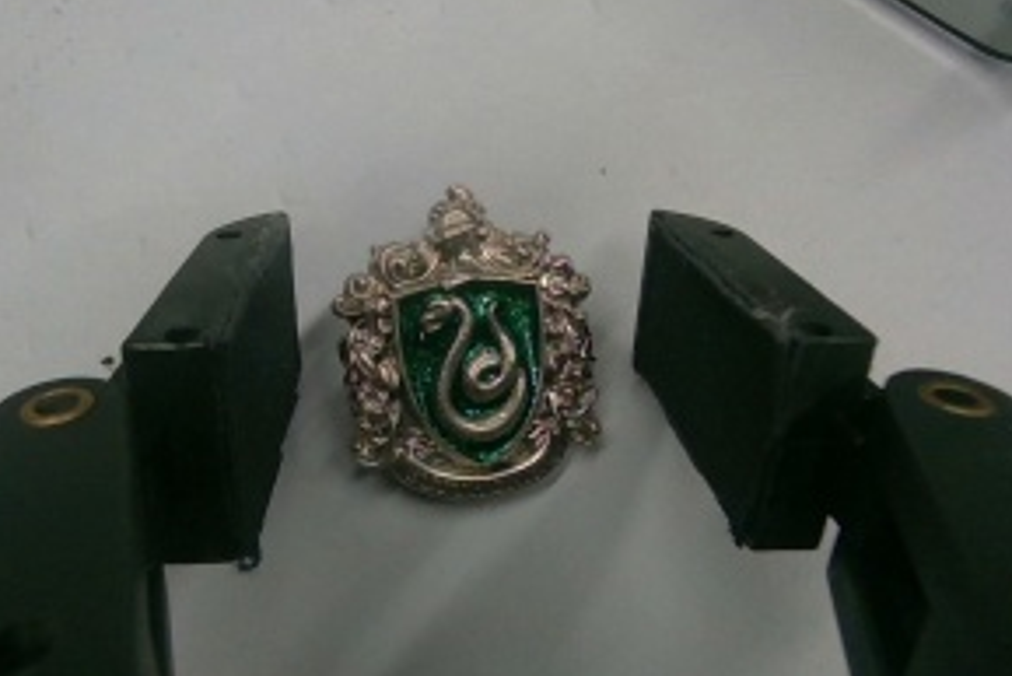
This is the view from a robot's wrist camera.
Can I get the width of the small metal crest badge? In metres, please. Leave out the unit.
0.032
